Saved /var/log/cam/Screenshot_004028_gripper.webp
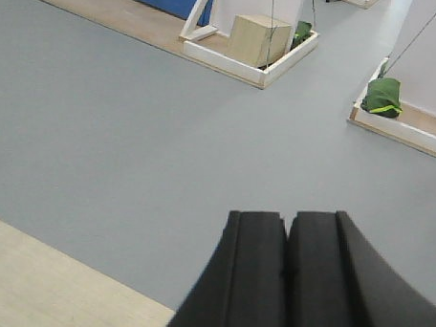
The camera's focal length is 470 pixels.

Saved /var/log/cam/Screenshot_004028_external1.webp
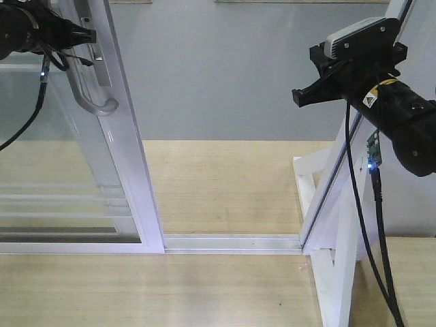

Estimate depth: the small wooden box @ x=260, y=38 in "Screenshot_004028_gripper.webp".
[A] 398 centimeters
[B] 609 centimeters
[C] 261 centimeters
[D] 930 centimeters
[C] 261 centimeters
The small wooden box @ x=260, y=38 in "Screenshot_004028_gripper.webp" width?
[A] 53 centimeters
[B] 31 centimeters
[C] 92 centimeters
[B] 31 centimeters
